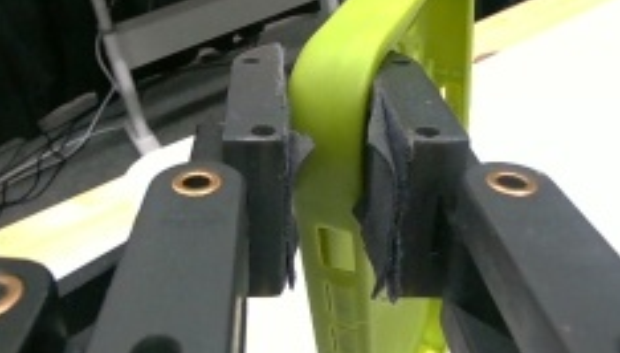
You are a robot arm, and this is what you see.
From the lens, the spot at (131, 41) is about 169 cm away.
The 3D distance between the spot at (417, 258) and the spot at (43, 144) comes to 202 cm.
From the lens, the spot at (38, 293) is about 6 cm away.
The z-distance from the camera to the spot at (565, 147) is 41 cm.
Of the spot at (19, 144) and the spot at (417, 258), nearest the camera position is the spot at (417, 258).
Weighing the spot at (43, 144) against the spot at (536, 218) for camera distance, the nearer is the spot at (536, 218).
